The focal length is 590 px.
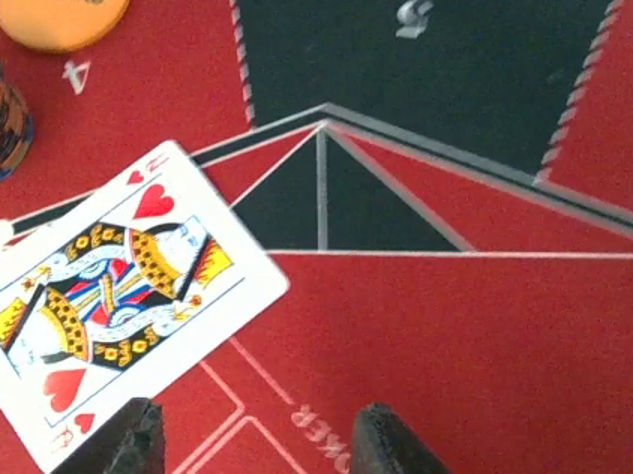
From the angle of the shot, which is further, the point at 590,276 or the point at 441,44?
the point at 441,44

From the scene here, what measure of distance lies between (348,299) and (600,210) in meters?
0.078

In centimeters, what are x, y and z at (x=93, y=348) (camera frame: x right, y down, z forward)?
(-6.3, 3.2, 16.2)

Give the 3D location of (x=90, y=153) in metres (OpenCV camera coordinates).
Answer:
(-0.072, -0.027, 0.181)

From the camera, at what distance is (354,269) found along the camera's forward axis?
172 mm

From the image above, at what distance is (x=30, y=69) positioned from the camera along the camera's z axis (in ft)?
0.623

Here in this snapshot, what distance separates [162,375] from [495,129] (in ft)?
0.407

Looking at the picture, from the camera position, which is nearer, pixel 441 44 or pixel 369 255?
pixel 369 255

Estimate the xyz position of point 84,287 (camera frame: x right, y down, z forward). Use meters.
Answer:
(-0.068, 0.015, 0.167)

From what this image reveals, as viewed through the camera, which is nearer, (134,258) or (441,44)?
(134,258)

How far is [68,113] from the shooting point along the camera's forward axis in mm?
185

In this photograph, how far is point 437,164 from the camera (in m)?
0.183

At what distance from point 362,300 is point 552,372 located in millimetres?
54

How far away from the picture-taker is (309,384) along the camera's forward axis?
162 millimetres

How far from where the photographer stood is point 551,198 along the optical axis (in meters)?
0.181

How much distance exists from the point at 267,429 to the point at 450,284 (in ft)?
0.214

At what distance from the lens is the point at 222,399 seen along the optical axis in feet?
0.525

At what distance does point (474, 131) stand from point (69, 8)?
0.142 m

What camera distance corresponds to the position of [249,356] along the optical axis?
16.4cm

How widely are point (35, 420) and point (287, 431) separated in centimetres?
7.0

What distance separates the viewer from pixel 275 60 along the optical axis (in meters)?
0.193
